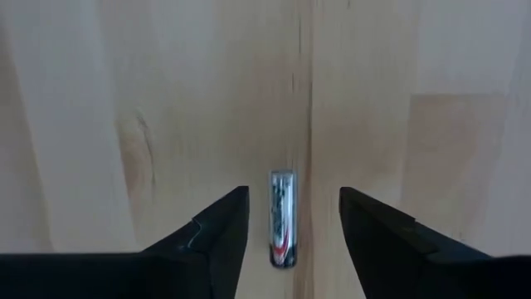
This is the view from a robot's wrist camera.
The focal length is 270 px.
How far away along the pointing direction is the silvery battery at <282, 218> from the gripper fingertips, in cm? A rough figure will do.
1 cm forward.

